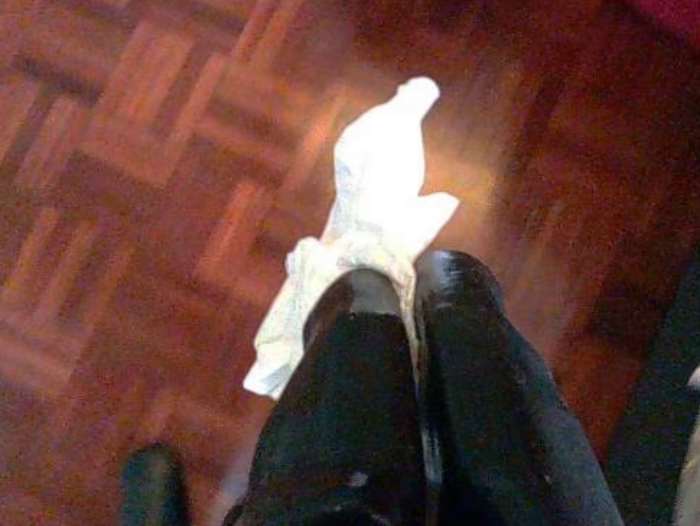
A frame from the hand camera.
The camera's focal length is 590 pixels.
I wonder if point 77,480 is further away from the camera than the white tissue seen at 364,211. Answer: Yes
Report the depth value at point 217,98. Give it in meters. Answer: ~0.692 m
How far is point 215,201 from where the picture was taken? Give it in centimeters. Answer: ~68.5 cm
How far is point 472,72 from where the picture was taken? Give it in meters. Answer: ~0.656 m
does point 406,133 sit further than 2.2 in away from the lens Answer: Yes
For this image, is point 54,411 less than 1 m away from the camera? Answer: Yes
